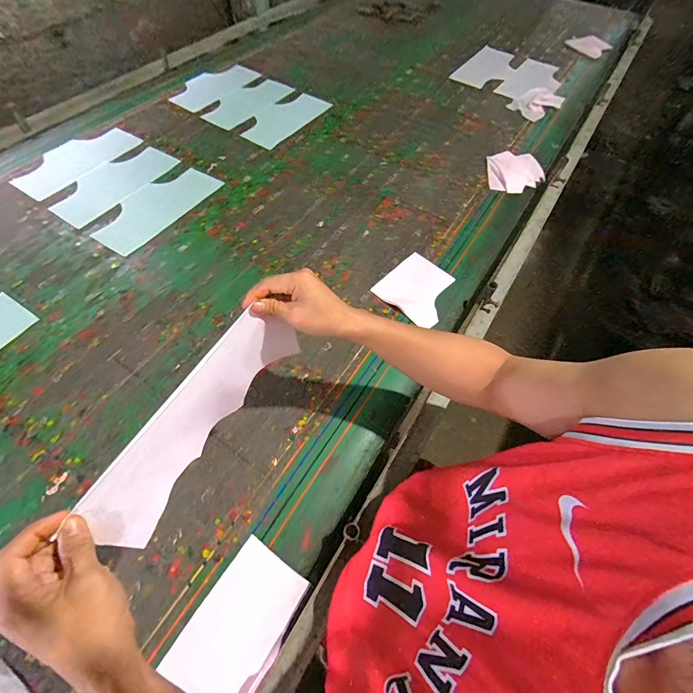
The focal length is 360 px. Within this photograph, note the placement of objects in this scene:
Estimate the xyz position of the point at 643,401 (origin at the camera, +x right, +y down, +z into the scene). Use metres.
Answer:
(0.209, 0.039, 0.250)

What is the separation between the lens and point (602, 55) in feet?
4.68

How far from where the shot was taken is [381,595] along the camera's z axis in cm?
39.6

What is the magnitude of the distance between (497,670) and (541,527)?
94 millimetres

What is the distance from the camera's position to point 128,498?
1.156 ft

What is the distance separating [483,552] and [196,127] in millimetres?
1244

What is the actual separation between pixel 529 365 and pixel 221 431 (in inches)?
18.39

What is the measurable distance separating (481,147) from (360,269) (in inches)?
26.19

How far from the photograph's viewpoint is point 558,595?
22.1 cm

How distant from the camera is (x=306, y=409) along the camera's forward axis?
0.62 m

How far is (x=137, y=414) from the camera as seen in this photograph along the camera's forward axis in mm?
607

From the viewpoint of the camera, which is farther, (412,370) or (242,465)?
(242,465)

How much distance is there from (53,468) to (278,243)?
573mm

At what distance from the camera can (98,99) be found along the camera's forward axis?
1.10m

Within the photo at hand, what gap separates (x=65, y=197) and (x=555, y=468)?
3.663ft

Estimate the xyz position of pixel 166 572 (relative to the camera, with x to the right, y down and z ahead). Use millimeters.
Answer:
(-248, 310, 488)

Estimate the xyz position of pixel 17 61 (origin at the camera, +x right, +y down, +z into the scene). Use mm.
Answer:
(-1169, -1014, 1270)

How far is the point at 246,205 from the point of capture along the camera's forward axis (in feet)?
2.87

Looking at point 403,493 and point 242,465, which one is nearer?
point 403,493

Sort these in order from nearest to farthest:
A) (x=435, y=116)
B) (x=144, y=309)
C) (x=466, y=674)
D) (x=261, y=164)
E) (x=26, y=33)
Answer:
(x=466, y=674), (x=144, y=309), (x=261, y=164), (x=435, y=116), (x=26, y=33)

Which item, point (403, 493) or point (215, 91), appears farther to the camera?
point (215, 91)

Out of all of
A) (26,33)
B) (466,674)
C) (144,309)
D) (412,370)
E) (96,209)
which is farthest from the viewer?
(26,33)

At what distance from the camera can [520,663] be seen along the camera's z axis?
214mm
